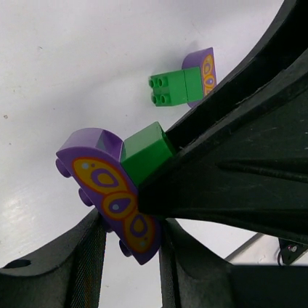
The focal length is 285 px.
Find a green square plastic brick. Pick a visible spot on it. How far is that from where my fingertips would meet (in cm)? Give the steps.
Where the fingertips would meet: at (132, 210), depth ≈ 14.9 cm
Green square plastic brick: at (146, 151), depth ≈ 11.0 cm
Forward = object depth - fingertip depth = 11.0 - 14.9 = -3.9 cm
Right of the fingertips ≈ 0.7 cm
Down from the fingertips ≈ -2.7 cm
Distance = √(forward² + right² + down²) = √((-3.9)² + 0.7² + (-2.7)²) = 4.8 cm
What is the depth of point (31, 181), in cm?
25.5
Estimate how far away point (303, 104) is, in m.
0.084
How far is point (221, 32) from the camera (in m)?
0.318
